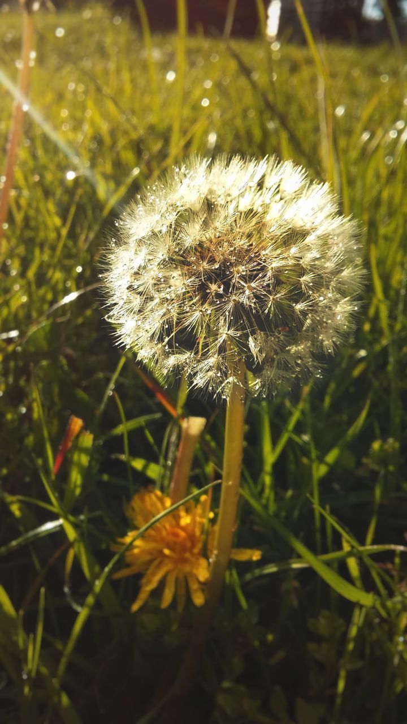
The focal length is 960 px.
Query: Say the depth of the yellow dandelion flower.
[A] 33.1 cm
[B] 20.6 cm
Result: [B]
Query: Which is nearer to us in this shot, the yellow petal at column 150, row 583 or the white dandelion puff?
[A] the white dandelion puff
[B] the yellow petal
Result: [A]
Query: Please report the distance between the lens and the green leaf at column 313, row 560.
[A] 10.6 cm
[B] 18.4 cm
Result: [B]
Query: What depth does the camera see the green stem at column 229, row 488 at?
[A] 25.8 cm
[B] 18.4 cm
[C] 50.6 cm
[D] 36.1 cm
Result: [B]
Query: What's the camera depth reading for the point at column 278, row 220?
[A] 2.6 cm
[B] 4.9 cm
[C] 9.4 cm
[D] 18.1 cm
Result: [D]
